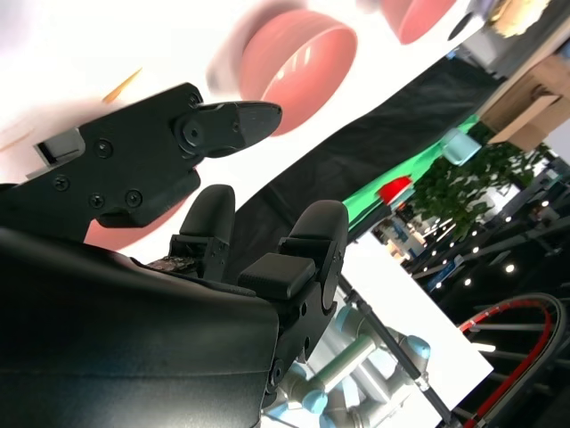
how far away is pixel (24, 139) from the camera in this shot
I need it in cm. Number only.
21.3
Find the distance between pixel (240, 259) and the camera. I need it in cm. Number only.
85.5
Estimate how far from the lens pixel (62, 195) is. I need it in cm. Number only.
6.9
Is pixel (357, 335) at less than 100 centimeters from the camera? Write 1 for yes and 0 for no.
0
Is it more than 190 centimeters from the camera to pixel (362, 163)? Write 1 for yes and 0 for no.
0
